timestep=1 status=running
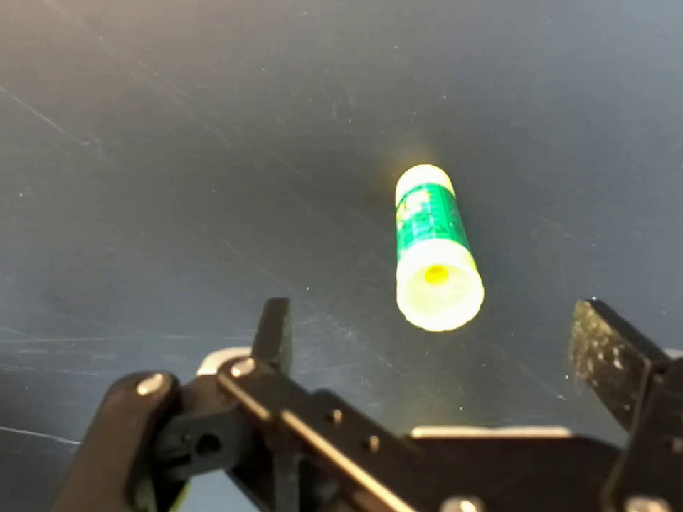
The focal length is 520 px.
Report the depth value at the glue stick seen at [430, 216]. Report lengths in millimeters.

I'd say 215 millimeters.

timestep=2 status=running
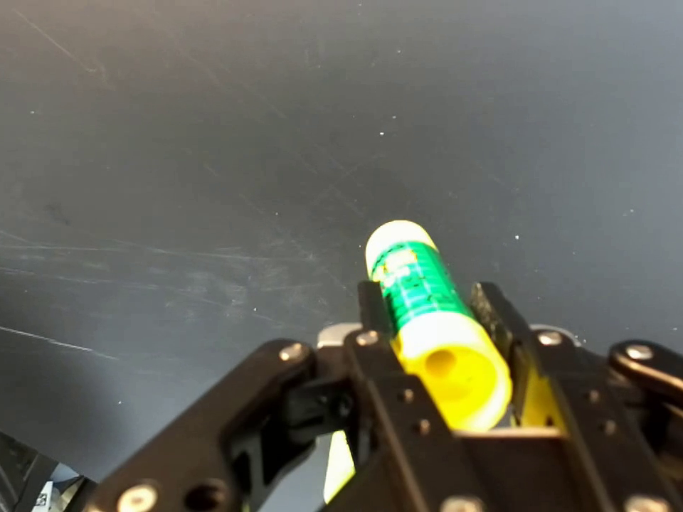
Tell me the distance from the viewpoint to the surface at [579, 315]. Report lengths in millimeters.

Estimated at 395 millimeters.

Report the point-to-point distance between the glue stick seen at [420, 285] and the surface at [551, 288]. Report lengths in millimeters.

roughly 255 millimeters

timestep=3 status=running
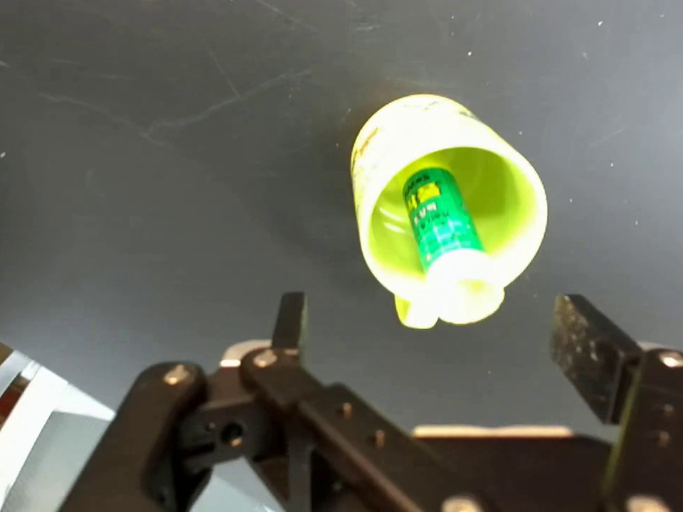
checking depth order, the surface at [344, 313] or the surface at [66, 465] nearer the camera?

The surface at [344, 313] is closest.

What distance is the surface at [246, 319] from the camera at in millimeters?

Close to 379 millimeters.

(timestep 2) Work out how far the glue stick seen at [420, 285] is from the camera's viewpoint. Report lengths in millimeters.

I'd estimate 167 millimeters.

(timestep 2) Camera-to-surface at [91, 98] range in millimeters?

I'd estimate 352 millimeters.

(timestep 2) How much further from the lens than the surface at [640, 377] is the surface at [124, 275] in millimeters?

That's about 306 millimeters.

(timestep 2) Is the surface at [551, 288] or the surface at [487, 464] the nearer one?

The surface at [487, 464] is nearer.

